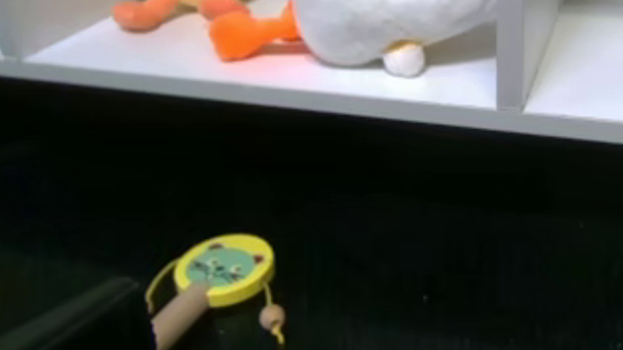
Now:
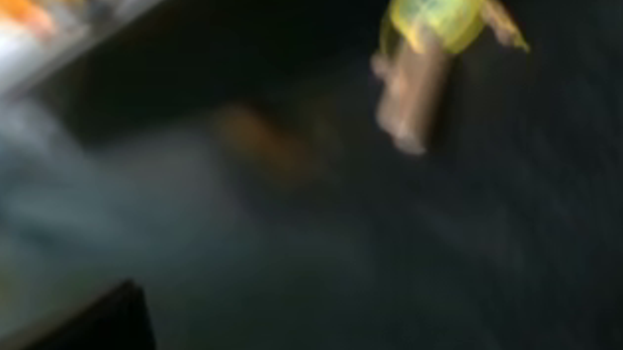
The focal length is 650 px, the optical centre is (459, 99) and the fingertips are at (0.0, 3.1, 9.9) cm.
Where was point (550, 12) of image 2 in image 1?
[317, 327]
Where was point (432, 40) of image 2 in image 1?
[200, 293]
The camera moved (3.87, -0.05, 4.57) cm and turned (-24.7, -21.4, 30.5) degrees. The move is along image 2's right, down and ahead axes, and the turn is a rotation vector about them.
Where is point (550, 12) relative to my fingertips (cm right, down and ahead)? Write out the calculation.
Same point in image 1: (317, 327)
Lens distortion: small
With the camera's turn undone = (317, 327) rotated by (24.7, 21.4, -30.5) degrees = (613, 23)
Shift in x = 613 - 550 = 63 px
Pixels from centre = 613 - 459 = 154 px
Depth = (focal length · move right - pixels from centre · move ahead) / shift = (650 · 3.87 - 154 · 4.57) / 63 = (2515.5 - 703.78) / 63 = 1811.72 / 63 = 28.8 cm
Right of the camera = (x - centre x) · depth / focal length = (550 - 459) · 28.8 / 650 = 4.0 cm
Down from the camera = (y - centre y) · depth / focal length = (12 - 99) · 28.8 / 650 = -3.9 cm
From the fingertips = (right, down, depth) - fingertips = (4.0, -3.9, 28.8) - (0.0, 3.1, 9.9) = (4.0, -7.0, 18.9) cm
Is that point where the fingertips would close? no
